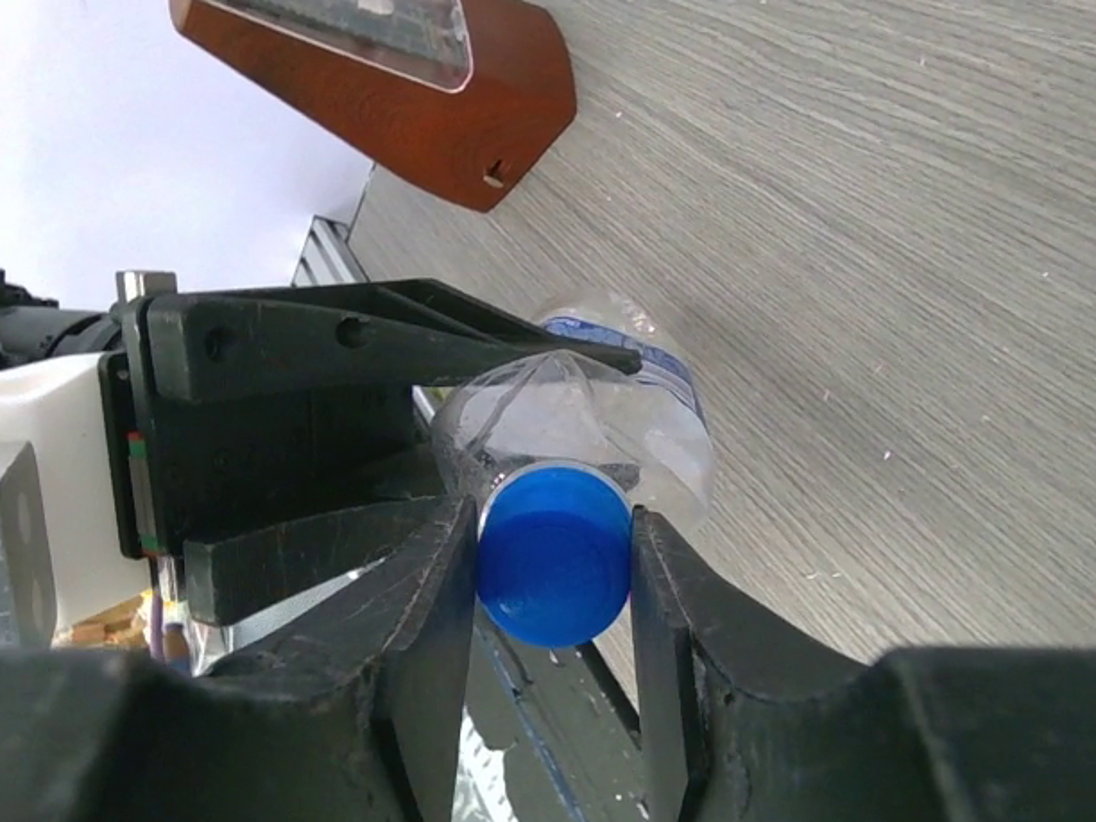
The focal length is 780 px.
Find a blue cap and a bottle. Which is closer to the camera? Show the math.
Blue cap: at (556, 536), depth ≈ 13.8 cm
Bottle: at (572, 439), depth ≈ 18.3 cm
Compare the depths: 13.8 < 18.3
Closer to the camera: blue cap
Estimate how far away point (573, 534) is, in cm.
13.8
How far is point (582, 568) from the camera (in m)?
0.139
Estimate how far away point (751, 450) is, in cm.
33.0
